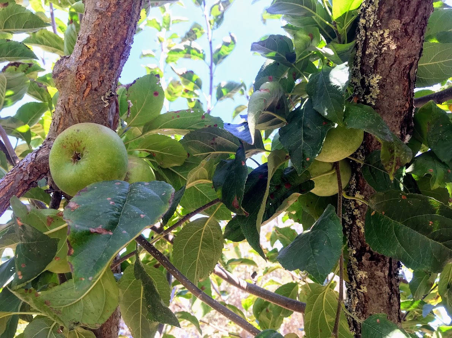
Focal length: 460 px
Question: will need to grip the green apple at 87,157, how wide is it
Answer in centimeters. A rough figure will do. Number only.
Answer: 7

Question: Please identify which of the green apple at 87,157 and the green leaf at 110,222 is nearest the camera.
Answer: green leaf

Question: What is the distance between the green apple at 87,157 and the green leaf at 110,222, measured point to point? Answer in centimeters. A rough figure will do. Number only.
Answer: 12

